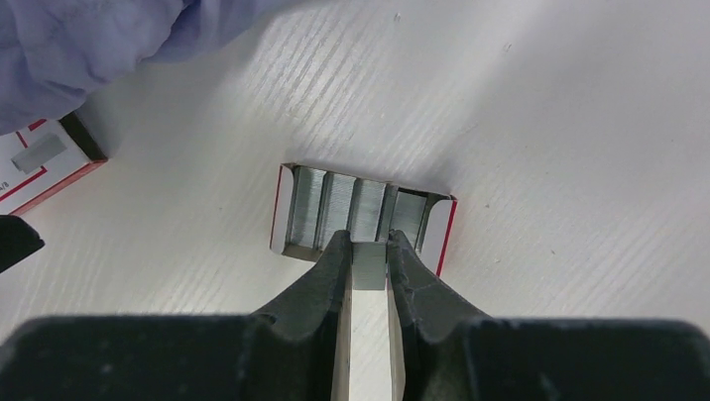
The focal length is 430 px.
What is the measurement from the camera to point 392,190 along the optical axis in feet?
0.571

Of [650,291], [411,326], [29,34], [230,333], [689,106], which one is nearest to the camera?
[230,333]

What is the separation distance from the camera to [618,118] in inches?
6.28

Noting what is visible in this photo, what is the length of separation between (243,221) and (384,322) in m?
0.079

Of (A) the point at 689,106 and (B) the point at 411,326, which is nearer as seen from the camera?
(B) the point at 411,326

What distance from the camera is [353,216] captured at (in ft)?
0.602

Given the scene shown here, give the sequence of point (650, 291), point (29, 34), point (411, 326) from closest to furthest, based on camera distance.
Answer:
point (411, 326), point (29, 34), point (650, 291)

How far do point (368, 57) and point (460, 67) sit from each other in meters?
0.036

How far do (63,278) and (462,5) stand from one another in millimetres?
225

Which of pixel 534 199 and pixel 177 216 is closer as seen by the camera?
pixel 534 199

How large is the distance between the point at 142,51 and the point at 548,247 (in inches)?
6.52

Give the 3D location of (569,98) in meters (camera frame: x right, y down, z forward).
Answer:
(0.083, -0.040, 0.160)

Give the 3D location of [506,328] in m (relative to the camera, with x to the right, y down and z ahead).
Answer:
(0.012, 0.010, 0.034)

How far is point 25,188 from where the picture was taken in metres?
0.194

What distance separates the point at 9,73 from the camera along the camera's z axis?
126mm

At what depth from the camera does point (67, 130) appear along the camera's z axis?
0.185 m

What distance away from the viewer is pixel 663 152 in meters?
0.160

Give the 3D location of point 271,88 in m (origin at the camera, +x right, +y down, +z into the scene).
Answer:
(-0.034, -0.046, 0.177)

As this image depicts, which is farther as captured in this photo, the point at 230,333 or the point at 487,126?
the point at 487,126

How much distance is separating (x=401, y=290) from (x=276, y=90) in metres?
0.115

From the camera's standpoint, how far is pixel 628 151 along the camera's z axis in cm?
16.2

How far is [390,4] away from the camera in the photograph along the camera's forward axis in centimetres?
16.2

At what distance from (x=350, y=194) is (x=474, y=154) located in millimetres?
54
